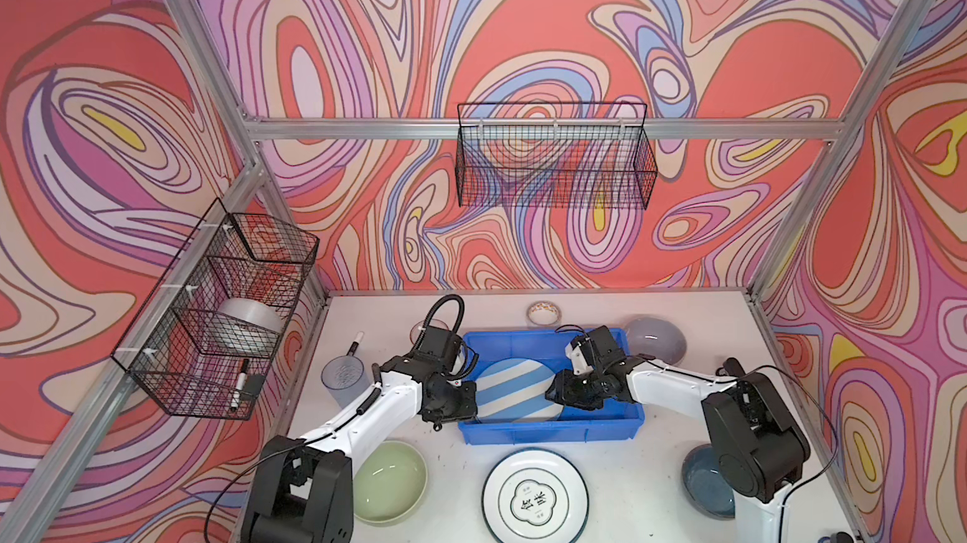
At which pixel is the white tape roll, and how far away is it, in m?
(238, 324), 0.708 m
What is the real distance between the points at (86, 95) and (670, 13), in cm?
90.2
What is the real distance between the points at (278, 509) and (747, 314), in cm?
115.9
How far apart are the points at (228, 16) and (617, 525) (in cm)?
113.4
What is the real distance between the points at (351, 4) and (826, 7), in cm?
82.9
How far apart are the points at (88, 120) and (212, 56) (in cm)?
29.9
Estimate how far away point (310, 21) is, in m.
0.801
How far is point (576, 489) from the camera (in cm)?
85.4
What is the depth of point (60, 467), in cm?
52.5
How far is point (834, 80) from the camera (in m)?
0.875
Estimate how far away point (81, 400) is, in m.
0.583
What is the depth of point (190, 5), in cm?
75.2
